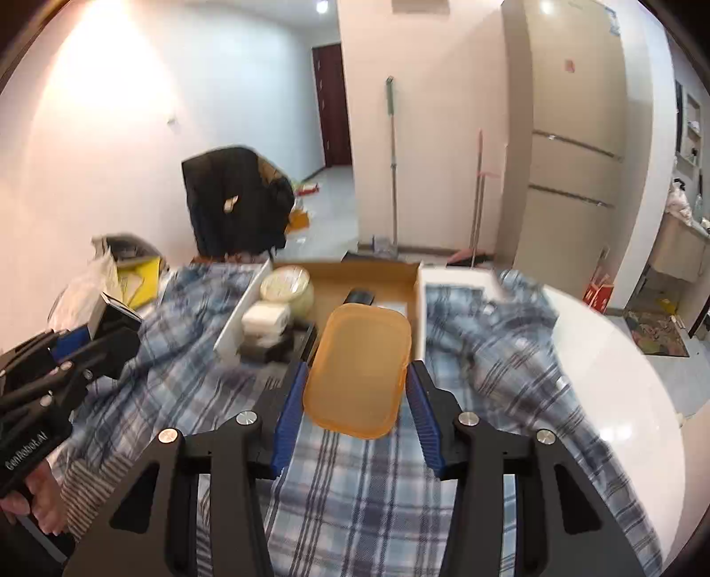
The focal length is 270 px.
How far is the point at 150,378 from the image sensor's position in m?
0.299

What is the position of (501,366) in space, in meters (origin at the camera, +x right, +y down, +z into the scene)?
(0.156, 0.074, 0.252)

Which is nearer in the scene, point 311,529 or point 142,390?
point 311,529

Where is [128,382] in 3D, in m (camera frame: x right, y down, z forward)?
(-0.330, 0.125, 0.281)

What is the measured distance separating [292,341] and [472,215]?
1.593 metres

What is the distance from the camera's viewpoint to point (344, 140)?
3.830m

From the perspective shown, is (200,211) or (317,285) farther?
(200,211)

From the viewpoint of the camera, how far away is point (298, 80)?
2.881 m

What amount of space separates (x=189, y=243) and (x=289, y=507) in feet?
7.081

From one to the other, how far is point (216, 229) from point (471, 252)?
4.988 feet

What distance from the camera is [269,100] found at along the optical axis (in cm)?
242.3

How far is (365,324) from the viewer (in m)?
0.122

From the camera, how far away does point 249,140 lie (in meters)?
2.298

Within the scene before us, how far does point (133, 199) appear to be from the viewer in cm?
125.3

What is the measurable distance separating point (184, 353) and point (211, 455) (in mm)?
356

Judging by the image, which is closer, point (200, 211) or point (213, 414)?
point (213, 414)

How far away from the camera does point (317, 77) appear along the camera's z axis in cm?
322.2
